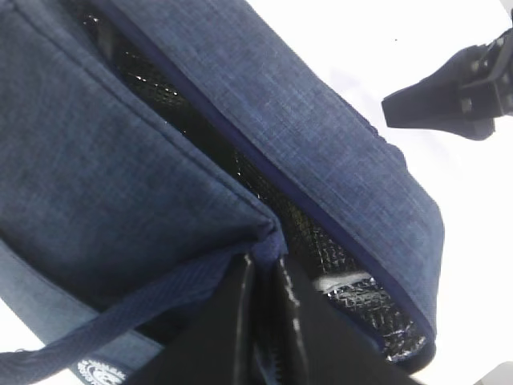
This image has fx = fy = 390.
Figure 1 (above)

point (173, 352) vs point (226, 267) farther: point (226, 267)
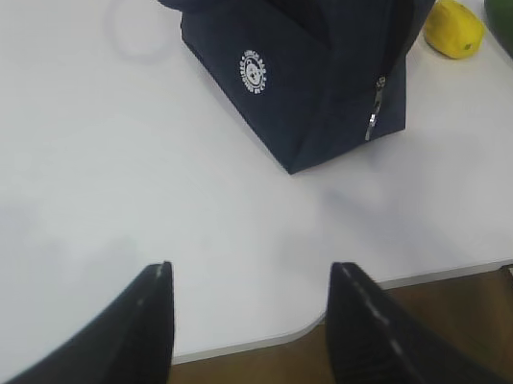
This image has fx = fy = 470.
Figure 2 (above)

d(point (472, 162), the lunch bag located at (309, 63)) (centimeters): 17.9
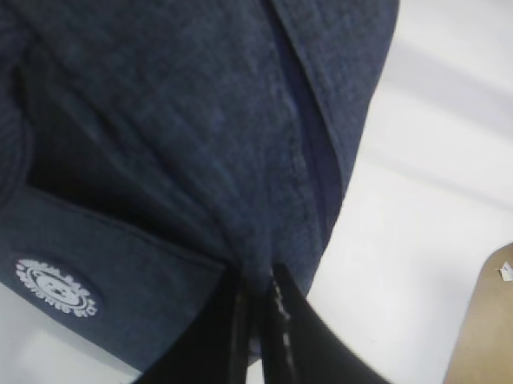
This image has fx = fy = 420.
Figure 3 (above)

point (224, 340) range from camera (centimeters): 8.0
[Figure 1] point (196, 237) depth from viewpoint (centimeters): 10.9
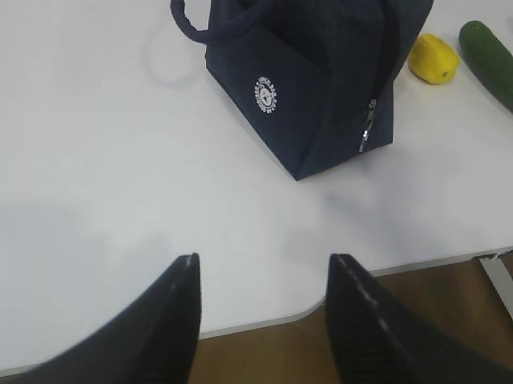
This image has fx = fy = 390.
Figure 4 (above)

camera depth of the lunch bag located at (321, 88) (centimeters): 26.6
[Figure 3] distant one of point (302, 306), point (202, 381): point (302, 306)
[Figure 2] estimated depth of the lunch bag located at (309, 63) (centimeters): 27.1
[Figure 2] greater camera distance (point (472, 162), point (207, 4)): point (472, 162)
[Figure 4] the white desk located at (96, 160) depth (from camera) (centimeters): 34.2
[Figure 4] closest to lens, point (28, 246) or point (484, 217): point (28, 246)
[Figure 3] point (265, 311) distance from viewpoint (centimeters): 9.6
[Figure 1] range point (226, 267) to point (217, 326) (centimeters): 3.0
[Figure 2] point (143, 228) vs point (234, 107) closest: point (143, 228)
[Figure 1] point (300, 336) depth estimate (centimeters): 7.6
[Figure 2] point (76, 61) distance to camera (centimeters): 38.8
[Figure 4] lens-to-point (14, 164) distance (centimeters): 33.2
